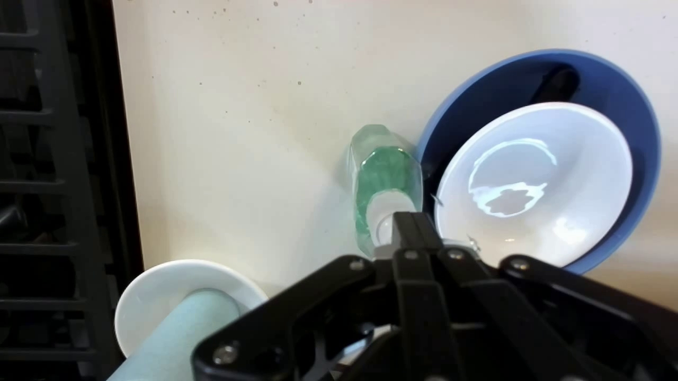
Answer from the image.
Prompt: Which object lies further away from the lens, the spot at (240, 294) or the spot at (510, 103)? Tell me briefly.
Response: The spot at (240, 294), I'd say.

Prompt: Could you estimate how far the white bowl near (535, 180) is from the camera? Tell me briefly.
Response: Close to 11.7 inches.

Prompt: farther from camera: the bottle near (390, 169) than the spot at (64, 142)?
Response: No.

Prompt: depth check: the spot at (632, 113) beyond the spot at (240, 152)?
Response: No.

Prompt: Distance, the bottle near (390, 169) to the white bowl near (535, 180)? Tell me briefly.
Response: The distance is about 5.4 inches.

